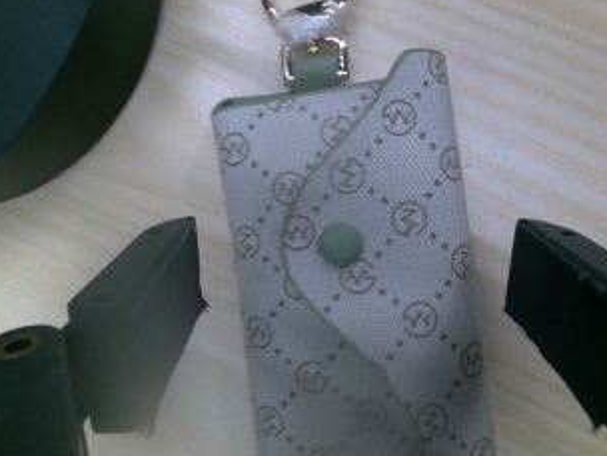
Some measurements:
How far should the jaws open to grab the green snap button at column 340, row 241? It measures about 0.4 in.
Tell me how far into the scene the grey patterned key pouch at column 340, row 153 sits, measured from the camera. Roughly 4.1 in.
